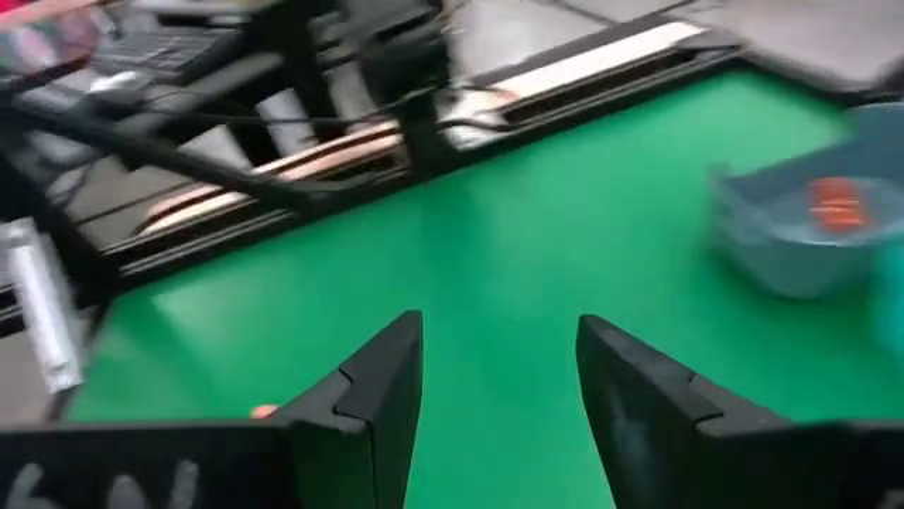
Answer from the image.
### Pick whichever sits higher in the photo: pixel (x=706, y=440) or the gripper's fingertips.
In the photo, the gripper's fingertips appear higher than pixel (x=706, y=440).

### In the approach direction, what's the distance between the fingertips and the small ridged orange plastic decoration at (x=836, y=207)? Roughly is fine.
I'd say 9 in.

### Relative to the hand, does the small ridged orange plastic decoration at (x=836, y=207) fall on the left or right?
Right, I think.

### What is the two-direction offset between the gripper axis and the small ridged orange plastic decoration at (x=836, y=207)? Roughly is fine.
Move 11 in right and 1 in down.

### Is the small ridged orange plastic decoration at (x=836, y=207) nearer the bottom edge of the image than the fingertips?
No.

